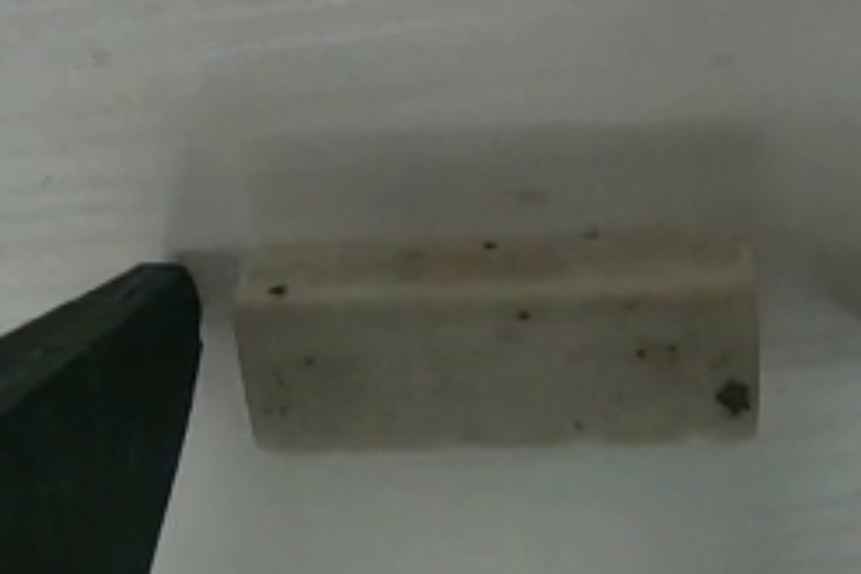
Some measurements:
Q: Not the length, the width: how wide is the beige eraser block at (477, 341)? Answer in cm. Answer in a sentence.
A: The width across the beige eraser block at (477, 341) works out to 2.1 centimetres.
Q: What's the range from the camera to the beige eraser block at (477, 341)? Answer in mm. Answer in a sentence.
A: Seen from the camera, the beige eraser block at (477, 341) lies at a depth of 142 millimetres.
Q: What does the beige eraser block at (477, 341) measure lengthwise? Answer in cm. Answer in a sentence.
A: The physical length of the beige eraser block at (477, 341) comes to roughly 5.3 centimetres.
